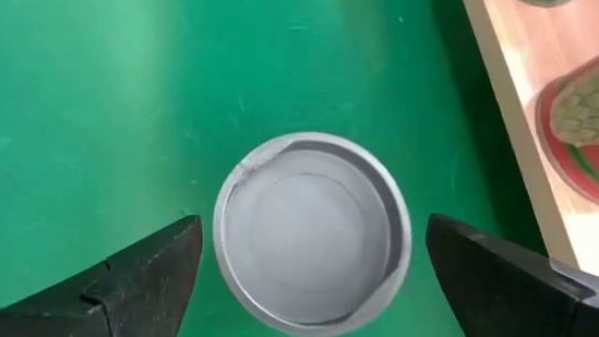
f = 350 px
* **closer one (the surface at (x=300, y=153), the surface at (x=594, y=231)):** The surface at (x=300, y=153).
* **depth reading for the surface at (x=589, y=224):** 15.2 centimeters.
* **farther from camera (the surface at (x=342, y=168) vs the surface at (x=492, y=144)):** The surface at (x=492, y=144).
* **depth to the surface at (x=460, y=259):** 9.0 centimeters.
